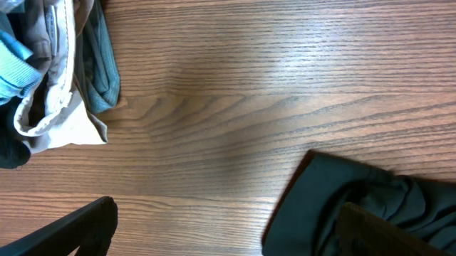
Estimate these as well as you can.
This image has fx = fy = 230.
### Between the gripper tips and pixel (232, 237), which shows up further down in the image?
Pixel (232, 237)

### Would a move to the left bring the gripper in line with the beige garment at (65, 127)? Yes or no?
Yes

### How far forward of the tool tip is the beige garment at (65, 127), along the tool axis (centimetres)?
11.6 cm

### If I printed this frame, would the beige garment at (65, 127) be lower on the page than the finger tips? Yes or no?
No

